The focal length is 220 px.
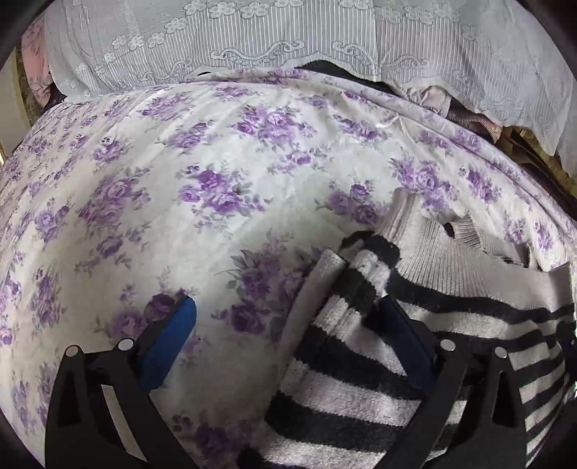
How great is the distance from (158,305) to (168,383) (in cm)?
4.2

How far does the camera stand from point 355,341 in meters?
0.088

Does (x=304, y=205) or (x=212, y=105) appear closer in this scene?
(x=304, y=205)

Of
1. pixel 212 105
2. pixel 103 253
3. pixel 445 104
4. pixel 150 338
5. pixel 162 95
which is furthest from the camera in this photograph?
pixel 445 104

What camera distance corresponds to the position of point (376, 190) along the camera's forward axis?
0.174 metres

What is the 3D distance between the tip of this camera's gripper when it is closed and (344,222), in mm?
66

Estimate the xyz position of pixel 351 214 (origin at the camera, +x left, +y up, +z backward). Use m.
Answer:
(-0.048, 0.017, -0.158)

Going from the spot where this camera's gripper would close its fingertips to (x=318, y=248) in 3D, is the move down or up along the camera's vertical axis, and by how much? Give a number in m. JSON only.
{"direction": "up", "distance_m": 0.028}

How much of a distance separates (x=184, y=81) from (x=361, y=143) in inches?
15.32

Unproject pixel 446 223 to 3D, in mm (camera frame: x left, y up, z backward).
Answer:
(-137, 12, -152)

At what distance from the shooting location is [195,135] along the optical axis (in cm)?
17.7

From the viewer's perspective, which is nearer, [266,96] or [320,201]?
[320,201]

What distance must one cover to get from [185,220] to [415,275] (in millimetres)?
146

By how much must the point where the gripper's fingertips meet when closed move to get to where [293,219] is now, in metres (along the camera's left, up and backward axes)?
(-0.005, 0.047, -0.019)

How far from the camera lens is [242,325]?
10.7 cm

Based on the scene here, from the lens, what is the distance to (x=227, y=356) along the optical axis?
0.096 m

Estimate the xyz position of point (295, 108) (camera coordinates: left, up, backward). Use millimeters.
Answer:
(-11, 142, -217)

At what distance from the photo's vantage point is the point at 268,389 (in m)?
0.088

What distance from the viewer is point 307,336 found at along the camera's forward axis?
0.084m

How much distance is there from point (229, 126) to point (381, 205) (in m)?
0.154

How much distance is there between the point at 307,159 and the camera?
0.181 meters

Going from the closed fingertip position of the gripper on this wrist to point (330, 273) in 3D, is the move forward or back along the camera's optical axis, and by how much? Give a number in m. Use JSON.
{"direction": "back", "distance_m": 0.035}

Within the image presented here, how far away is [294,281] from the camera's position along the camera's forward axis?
0.407 ft

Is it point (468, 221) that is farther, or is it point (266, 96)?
point (266, 96)

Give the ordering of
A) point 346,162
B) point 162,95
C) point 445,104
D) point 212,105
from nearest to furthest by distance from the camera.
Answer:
point 346,162
point 212,105
point 162,95
point 445,104

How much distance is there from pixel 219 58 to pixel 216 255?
41.1 cm

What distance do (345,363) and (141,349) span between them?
8.4 centimetres
